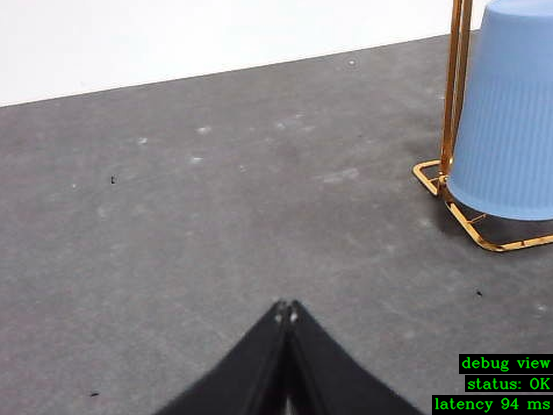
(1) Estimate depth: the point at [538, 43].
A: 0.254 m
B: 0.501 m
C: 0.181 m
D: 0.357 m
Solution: A: 0.254 m
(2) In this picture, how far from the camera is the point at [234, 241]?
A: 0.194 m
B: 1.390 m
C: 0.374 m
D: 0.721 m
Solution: C: 0.374 m
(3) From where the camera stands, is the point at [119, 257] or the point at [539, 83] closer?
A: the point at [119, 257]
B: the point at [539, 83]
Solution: B: the point at [539, 83]
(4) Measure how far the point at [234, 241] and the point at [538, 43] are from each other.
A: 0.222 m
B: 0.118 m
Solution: A: 0.222 m
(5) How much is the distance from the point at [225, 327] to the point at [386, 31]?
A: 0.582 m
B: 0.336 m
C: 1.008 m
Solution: A: 0.582 m
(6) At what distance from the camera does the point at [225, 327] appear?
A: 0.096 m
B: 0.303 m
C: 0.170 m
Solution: B: 0.303 m
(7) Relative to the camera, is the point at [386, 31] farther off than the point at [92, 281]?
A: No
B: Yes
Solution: B: Yes
